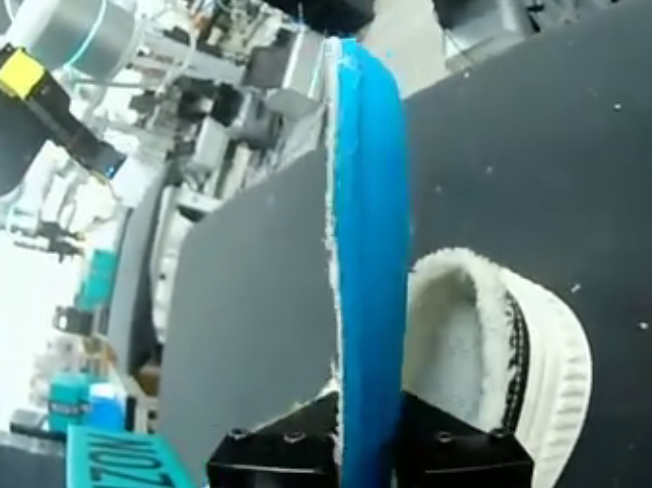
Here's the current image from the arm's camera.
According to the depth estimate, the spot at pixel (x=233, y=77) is 204.0 cm from the camera.
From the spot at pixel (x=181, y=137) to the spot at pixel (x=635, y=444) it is 392.4 cm.
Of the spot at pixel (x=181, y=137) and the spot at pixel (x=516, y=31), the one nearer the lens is the spot at pixel (x=516, y=31).
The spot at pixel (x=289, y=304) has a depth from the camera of 31.1 cm.
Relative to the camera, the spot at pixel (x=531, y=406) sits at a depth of 10.4 cm.
